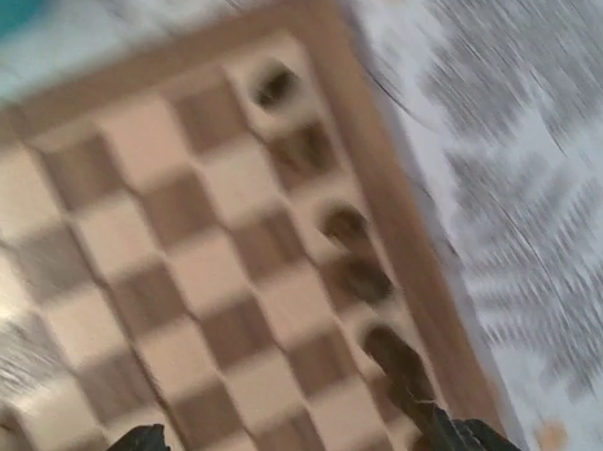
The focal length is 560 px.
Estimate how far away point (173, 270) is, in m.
0.25
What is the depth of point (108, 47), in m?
0.26
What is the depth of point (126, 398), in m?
0.25
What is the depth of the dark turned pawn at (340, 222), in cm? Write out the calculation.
Actual span ≈ 2.0 cm
Opposite edges: (330, 211), (360, 242)
Span in the image = √((360 − 330)² + (242 − 211)²) = 43 px
Distance from the camera = focal length × actual span ÷ span in the image = 560 × 2.0 ÷ 43 = 26.0 cm
